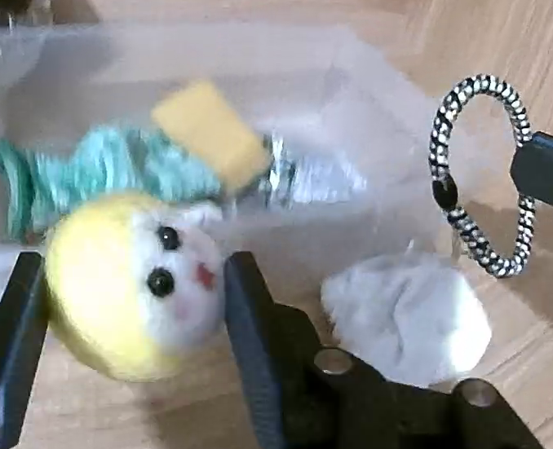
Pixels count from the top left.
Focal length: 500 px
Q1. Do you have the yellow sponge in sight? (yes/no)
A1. Yes.

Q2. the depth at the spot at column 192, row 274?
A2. 11.6 cm.

